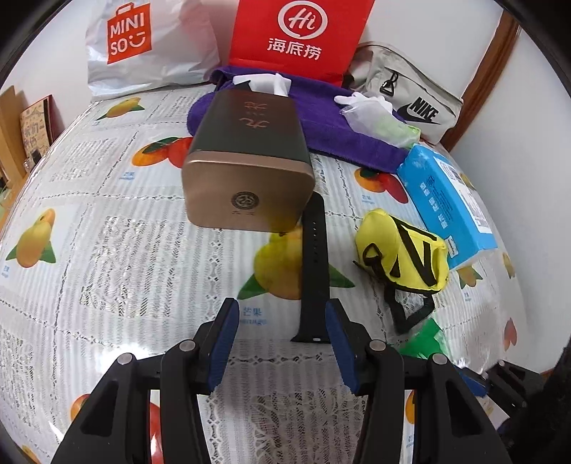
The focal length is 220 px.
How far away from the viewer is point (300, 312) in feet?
0.464

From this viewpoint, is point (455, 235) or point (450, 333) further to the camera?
point (455, 235)

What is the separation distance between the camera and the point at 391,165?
0.250 m

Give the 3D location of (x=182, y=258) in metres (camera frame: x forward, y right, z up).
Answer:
(0.140, -0.069, -0.007)

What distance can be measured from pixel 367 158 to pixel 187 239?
8.59 inches

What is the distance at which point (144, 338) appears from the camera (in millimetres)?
106

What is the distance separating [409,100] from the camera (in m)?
0.340

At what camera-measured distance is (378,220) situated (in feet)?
0.563

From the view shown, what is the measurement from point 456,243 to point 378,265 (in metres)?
0.123

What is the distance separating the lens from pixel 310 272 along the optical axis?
0.516ft

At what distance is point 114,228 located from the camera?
0.135m

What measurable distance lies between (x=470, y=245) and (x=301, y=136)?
19.8 cm

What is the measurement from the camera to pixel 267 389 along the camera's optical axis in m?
0.112

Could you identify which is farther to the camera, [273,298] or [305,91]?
[305,91]

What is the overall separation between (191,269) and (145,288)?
1.37 inches

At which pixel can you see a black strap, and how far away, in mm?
[314,271], 159 mm

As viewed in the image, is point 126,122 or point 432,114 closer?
point 126,122

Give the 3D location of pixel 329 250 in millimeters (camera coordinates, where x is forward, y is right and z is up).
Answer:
(174, 38, -2)
